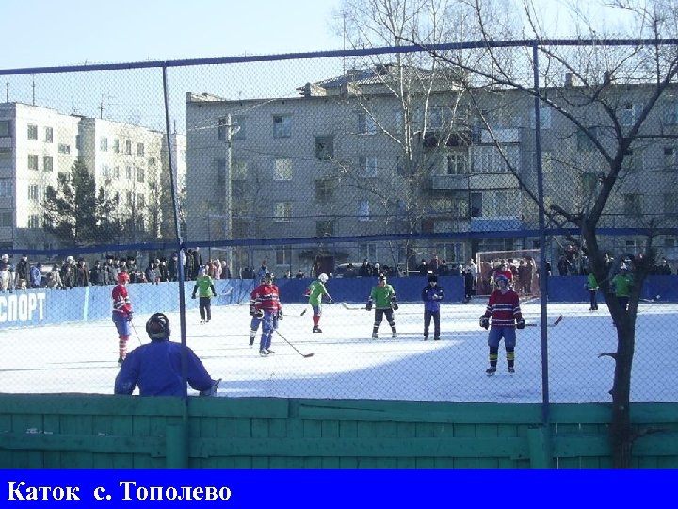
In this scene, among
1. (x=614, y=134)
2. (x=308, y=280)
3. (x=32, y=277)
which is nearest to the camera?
(x=614, y=134)

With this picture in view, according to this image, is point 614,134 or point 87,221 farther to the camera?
point 87,221

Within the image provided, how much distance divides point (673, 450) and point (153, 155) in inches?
194

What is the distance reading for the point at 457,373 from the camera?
16203 mm

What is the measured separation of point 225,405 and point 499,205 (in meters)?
2.73

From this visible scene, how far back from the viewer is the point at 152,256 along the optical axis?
1164 cm

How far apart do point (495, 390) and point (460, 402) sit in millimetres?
6539

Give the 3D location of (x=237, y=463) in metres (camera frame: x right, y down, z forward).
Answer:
(-0.81, 1.67, 7.79)

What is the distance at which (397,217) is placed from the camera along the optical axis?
26.6 ft

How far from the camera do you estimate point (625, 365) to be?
720 cm

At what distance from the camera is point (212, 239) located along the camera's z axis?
8.62 m

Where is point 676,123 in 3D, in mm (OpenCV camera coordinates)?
(2552, -986, 7352)

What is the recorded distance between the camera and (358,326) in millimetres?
27266

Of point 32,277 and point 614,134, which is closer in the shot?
point 614,134

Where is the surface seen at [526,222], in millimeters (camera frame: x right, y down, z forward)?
(1502, -252, 7773)

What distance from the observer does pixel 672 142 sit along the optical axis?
24.3 feet

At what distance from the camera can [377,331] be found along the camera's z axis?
2303 cm

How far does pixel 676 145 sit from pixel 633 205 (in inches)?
21.6

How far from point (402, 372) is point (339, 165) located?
847 cm

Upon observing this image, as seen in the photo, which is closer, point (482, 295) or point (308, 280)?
point (308, 280)

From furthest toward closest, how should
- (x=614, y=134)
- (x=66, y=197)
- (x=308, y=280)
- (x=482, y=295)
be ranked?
(x=482, y=295) → (x=308, y=280) → (x=66, y=197) → (x=614, y=134)

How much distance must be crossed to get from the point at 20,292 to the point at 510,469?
21445 millimetres

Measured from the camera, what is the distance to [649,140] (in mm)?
7426
